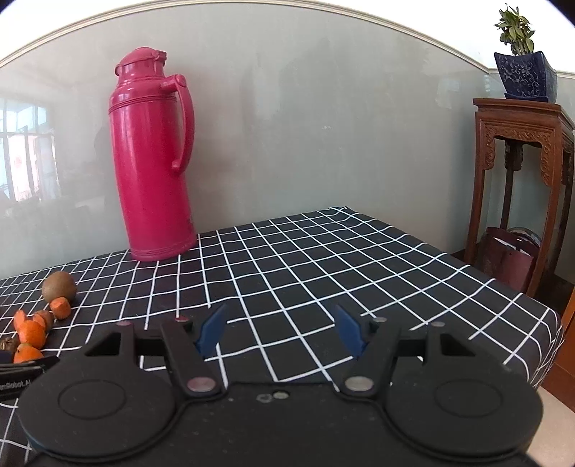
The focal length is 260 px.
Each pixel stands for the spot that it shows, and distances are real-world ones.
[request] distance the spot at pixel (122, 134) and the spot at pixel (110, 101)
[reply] 0.074 meters.
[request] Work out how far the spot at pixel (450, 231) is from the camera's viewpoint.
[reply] 0.867 meters.
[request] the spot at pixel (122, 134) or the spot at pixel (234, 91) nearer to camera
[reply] The spot at pixel (122, 134).
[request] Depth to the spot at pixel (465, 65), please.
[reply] 0.676 meters.
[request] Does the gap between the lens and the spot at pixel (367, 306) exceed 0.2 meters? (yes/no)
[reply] Yes.
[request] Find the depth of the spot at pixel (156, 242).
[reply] 0.425 meters.
